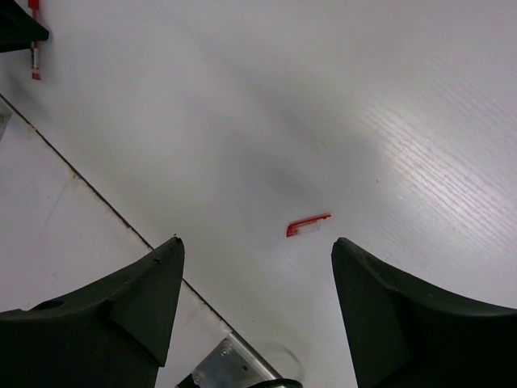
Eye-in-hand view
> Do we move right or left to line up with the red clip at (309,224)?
The side of the gripper that the red clip at (309,224) is on is the right.
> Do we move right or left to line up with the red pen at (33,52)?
The side of the gripper that the red pen at (33,52) is on is the left.
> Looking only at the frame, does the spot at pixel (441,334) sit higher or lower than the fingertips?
The spot at pixel (441,334) is lower in the frame.
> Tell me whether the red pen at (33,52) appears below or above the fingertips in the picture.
In the picture, the red pen at (33,52) is above the fingertips.
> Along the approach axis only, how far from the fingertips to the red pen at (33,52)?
Only counting the approach direction, the red pen at (33,52) is forward of the fingertip plane by 32.3 cm.
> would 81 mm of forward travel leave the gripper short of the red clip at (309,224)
Yes.
